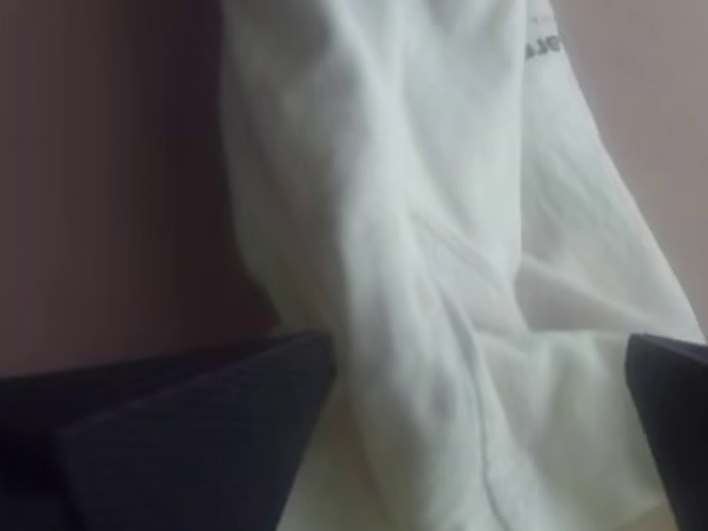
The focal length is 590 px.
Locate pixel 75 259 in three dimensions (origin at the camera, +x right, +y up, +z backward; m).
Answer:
(-0.113, -0.001, -0.217)

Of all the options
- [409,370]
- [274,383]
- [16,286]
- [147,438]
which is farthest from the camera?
[16,286]

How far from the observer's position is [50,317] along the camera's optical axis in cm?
21.5

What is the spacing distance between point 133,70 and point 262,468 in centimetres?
18.6

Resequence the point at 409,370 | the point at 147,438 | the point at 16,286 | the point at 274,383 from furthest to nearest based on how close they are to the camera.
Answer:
1. the point at 16,286
2. the point at 409,370
3. the point at 274,383
4. the point at 147,438

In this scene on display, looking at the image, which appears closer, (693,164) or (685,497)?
(685,497)

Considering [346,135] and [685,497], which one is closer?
[685,497]

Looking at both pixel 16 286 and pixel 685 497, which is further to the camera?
pixel 16 286

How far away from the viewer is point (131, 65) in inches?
8.70

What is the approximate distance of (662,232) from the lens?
225 mm

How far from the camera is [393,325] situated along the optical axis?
129mm

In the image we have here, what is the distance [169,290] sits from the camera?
0.217 m

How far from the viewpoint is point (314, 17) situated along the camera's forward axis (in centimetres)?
13.2

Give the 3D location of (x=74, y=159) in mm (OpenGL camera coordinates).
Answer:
(-117, 39, -218)

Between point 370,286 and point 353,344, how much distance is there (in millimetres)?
14

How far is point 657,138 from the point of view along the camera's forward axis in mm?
227

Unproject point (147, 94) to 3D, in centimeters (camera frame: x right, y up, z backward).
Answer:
(-8.7, 6.6, -22.1)

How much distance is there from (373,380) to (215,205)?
117mm

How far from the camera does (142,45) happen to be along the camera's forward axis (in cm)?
22.2

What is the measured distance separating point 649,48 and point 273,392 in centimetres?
23.2

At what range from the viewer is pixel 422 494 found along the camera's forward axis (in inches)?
5.19

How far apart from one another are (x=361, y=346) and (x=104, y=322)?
0.133 metres
